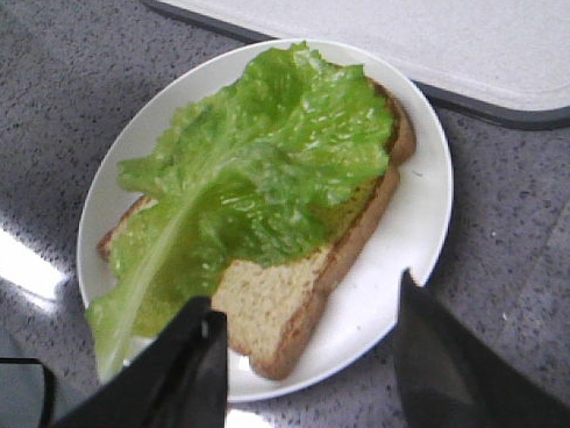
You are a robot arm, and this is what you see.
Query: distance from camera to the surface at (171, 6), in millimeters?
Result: about 367 millimeters
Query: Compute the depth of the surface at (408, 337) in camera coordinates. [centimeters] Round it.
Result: about 10 centimeters
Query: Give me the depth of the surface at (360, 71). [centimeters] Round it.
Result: about 25 centimeters
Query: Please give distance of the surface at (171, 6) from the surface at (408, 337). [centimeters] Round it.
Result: about 32 centimeters
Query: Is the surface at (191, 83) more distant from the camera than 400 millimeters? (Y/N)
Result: N
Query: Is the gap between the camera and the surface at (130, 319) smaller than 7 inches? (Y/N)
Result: N
